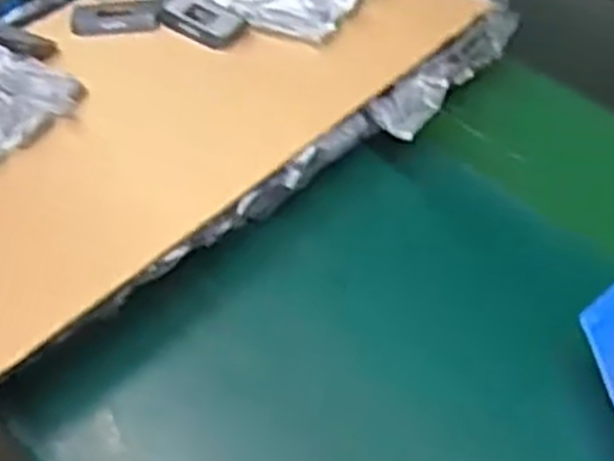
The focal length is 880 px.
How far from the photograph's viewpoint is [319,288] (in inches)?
22.13

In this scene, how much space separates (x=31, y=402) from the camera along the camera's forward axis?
1.642 ft

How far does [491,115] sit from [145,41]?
0.899 feet

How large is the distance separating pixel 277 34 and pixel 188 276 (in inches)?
8.82

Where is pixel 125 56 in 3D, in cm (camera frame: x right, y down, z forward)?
(-14.1, -13.2, 69.0)

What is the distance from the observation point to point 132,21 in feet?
2.356

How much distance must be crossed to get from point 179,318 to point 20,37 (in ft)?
0.957

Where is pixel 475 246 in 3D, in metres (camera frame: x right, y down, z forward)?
(0.108, 0.012, 0.574)

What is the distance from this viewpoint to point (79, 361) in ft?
1.696

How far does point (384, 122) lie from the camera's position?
0.614 meters

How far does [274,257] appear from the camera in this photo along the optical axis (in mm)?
580

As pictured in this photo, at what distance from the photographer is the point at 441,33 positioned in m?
0.674

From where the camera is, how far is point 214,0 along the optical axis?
715 millimetres

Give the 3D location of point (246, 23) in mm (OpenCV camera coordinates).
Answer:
(-48, -158, 697)

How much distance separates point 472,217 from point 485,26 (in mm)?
193

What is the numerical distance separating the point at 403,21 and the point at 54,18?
28.6 centimetres

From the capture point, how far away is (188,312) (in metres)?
0.543
